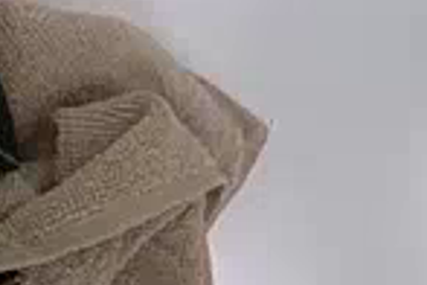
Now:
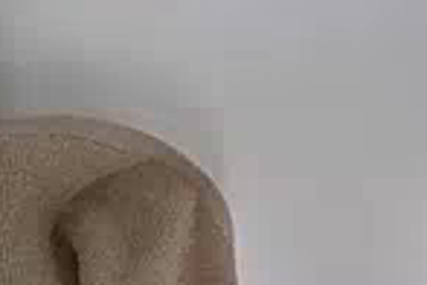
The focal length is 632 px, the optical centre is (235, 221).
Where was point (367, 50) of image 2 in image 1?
out of view
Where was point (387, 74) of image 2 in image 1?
out of view
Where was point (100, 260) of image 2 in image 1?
moved
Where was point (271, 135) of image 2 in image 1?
out of view
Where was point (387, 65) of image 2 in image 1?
out of view
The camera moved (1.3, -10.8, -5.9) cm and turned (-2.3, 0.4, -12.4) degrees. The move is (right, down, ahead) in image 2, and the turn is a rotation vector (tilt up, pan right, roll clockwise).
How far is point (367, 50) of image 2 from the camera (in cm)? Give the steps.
In image 1: out of view, so can't triangulate
Depth by eye ≈ 38.4 cm
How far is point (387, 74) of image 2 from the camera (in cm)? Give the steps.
In image 1: out of view, so can't triangulate
Depth by eye ≈ 40.3 cm
